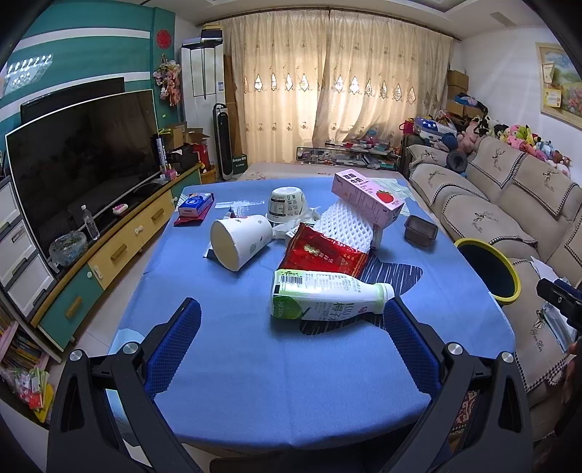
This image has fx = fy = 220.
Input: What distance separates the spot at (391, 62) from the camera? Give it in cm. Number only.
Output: 191.5
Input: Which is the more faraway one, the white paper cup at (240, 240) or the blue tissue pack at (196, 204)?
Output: blue tissue pack
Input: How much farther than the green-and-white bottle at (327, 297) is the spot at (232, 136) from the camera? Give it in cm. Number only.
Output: 226.1
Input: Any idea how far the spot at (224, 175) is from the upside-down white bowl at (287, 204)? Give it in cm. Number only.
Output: 230.2
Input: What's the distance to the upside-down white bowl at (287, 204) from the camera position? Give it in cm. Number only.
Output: 42.7
